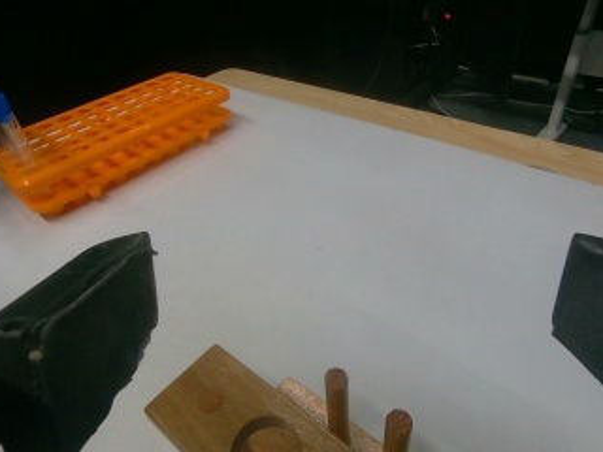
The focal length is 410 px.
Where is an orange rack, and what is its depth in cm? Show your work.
Pixel: (106, 140)
Edges: (9, 185), (226, 90)
Apparent size = √((226 - 9)² + (185 - 90)²) = 237 px
True size ≈ 23.6 cm
Depth = focal length × true size / apparent size = 410 × 23.6 / 237 = 40.8 cm
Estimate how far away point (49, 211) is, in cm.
37.9
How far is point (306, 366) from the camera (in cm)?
24.8
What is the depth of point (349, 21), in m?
1.507
